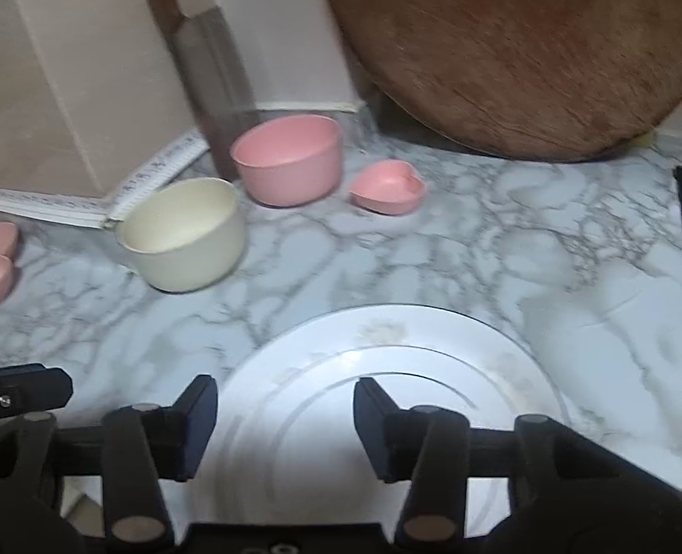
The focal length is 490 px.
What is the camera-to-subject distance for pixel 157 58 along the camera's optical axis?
437mm

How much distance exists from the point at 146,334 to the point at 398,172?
0.908ft

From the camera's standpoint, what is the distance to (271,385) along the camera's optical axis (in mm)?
291

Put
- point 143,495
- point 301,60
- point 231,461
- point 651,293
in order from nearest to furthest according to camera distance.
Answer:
point 143,495
point 231,461
point 651,293
point 301,60

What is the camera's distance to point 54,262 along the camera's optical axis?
0.490 metres

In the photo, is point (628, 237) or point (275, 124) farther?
point (275, 124)

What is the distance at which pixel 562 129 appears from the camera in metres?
0.442

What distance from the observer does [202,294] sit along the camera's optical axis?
0.407m

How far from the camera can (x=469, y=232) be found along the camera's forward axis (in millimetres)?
412

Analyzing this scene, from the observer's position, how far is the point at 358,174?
51.4 centimetres

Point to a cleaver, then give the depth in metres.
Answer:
(208,73), 0.482 metres

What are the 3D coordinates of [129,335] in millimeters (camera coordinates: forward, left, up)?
(381, 175, -49)

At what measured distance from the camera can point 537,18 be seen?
37.2cm

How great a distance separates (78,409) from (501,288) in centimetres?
33.2

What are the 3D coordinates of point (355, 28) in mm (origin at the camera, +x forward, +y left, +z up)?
(437, -19, 241)

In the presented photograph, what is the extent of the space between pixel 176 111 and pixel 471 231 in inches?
12.63

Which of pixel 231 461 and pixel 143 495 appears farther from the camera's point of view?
pixel 231 461

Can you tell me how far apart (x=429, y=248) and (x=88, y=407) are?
0.979 ft
